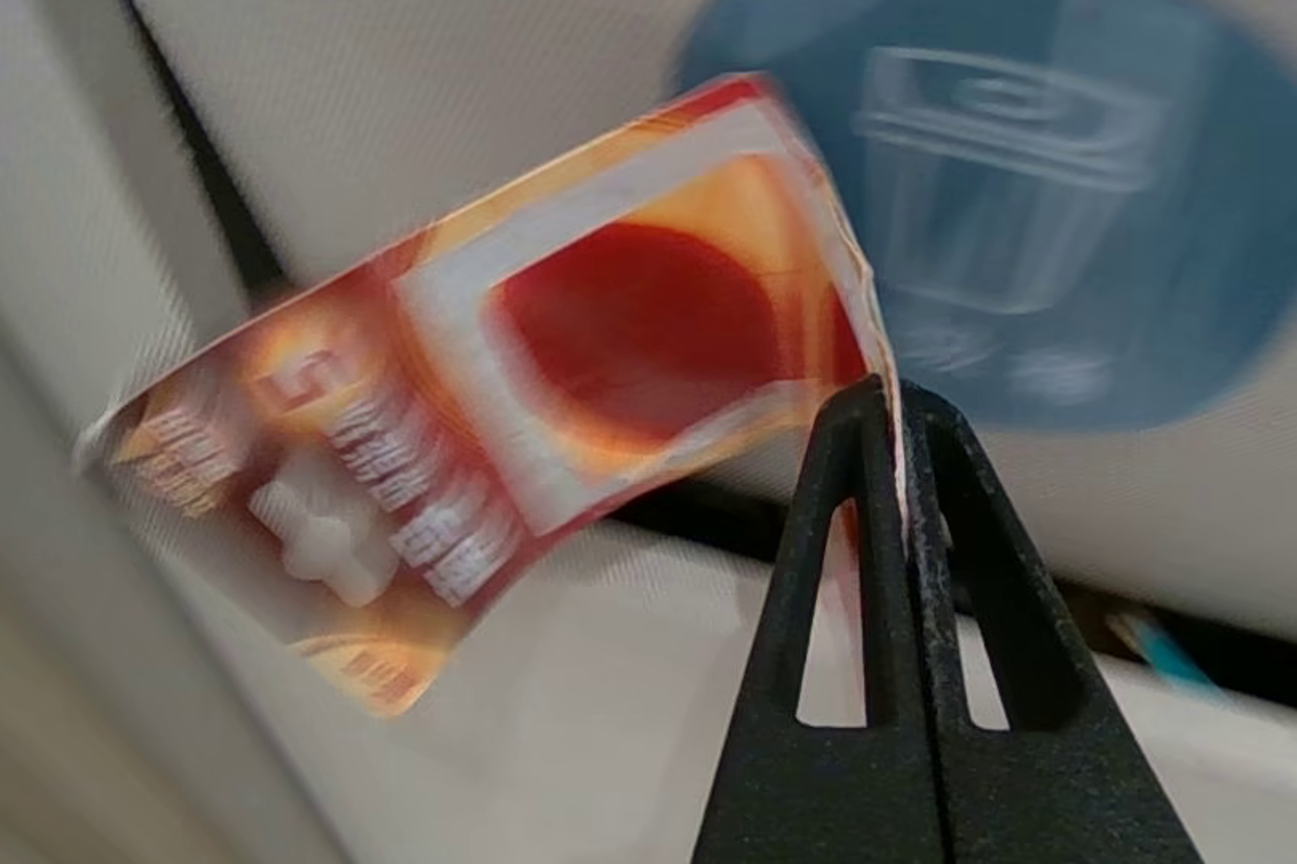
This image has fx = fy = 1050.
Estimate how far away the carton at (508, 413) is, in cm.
17.7
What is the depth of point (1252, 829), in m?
0.243
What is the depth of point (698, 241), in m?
0.153
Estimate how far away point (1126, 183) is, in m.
0.137
